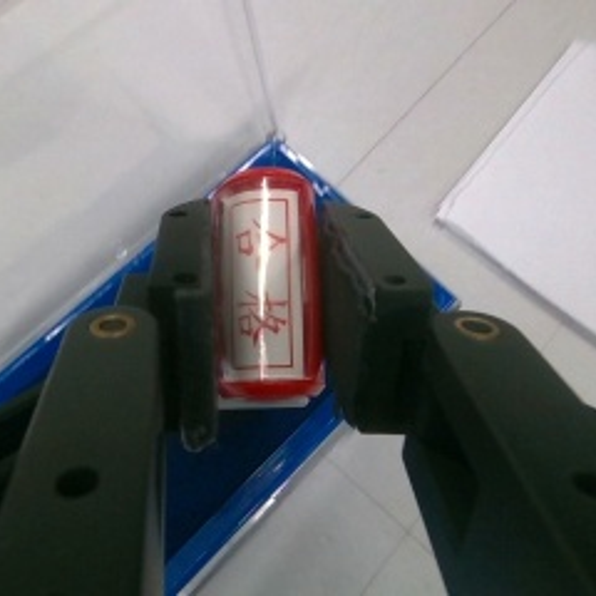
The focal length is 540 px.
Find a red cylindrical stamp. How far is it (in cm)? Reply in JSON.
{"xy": [269, 341], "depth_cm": 10.3}
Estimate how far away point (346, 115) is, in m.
0.209
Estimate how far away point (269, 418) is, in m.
0.163
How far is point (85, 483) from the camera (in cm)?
5.6
